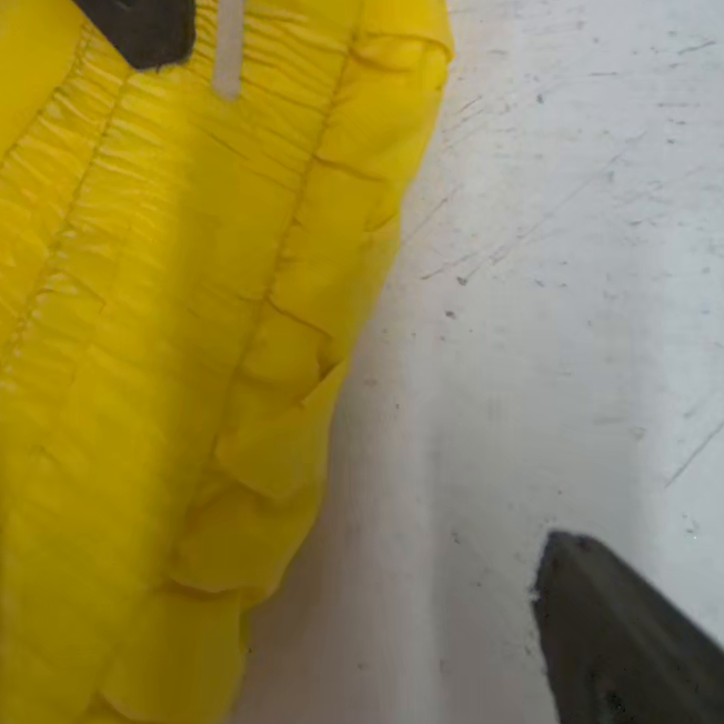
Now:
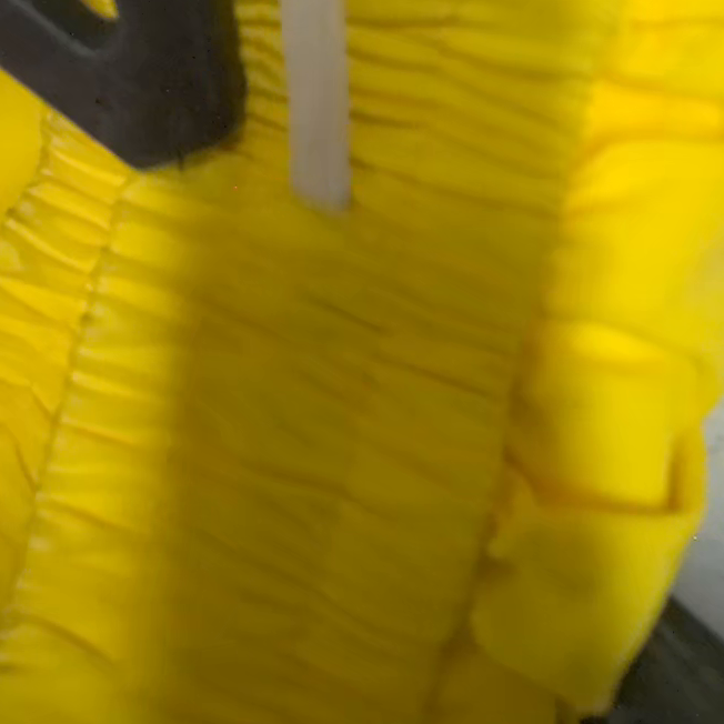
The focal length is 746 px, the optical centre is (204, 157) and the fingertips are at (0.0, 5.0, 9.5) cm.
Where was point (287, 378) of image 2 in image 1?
[198, 172]
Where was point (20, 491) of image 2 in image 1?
[42, 238]
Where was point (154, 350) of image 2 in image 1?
[138, 152]
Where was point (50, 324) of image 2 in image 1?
[69, 150]
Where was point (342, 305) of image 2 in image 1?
[228, 143]
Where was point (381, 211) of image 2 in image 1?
[251, 101]
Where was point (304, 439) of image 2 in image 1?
[204, 199]
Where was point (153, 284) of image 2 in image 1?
[139, 123]
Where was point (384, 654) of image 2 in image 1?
[232, 304]
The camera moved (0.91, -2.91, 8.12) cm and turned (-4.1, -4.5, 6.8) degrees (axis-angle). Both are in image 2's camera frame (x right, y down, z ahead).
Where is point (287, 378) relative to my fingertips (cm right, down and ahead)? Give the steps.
In image 1: (198, 172)
Lens distortion: small
With the camera's turn undone = (198, 172) rotated by (4.1, 4.5, -6.8) degrees = (255, 116)
Shift in y = 116 − 378 = -262 px
Pixels from centre = 116 − 157 = -41 px
Depth = (focal length × move down − pixels from centre × move ahead) / shift = (746 × (-2.91) − (-41) × 8.12) / (-262) = (-2170.86 − (-332.92)) / (-262) = -1837.94 / (-262) = 7.0 cm
Right of the camera ≈ 0.8 cm
Down from the camera ≈ 1.9 cm
Offset = (right, down, depth) − fingertips = (0.8, 1.9, 7.0) − (0.0, 5.0, 9.5) = (0.8, -3.1, -2.5) cm
Is that point where the fingertips would close? no
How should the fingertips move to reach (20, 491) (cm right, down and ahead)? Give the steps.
In image 1: (42, 238)
Lens distortion: small
With the camera's turn undone = (42, 238) rotated by (4.1, 4.5, -6.8) degrees = (110, 198)
Shift in y = 198 − 491 = -293 px
Pixels from centre = 198 − 157 = 41 px
Depth = (focal length × move down − pixels from centre × move ahead) / shift = (746 × (-2.91) − 41 × 8.12) / (-293) = (-2170.86 − 332.92) / (-293) = -2503.78 / (-293) = 8.5 cm
Right of the camera ≈ -2.1 cm
Down from the camera ≈ 3.6 cm
Offset = (right, down, depth) − fingertips = (-2.1, 3.6, 8.5) − (0.0, 5.0, 9.5) = (-2.1, -1.4, -1.0) cm
Is that point where the fingertips would close? maybe
